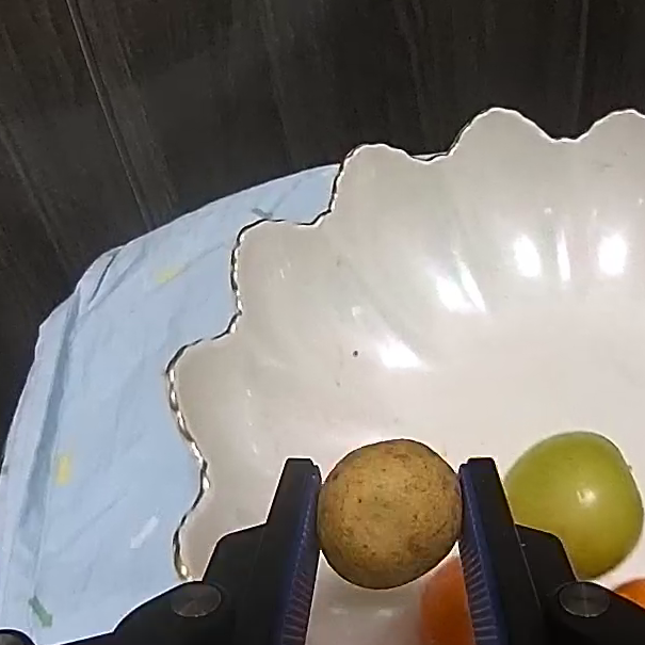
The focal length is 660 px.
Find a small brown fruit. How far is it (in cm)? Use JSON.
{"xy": [392, 498], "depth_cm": 10.3}
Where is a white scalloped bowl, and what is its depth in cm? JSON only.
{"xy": [504, 291], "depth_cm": 27.9}
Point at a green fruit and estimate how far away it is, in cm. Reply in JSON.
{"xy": [569, 483], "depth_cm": 17.9}
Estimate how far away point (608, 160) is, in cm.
27.5
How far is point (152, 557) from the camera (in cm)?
21.8
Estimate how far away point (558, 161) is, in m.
0.277
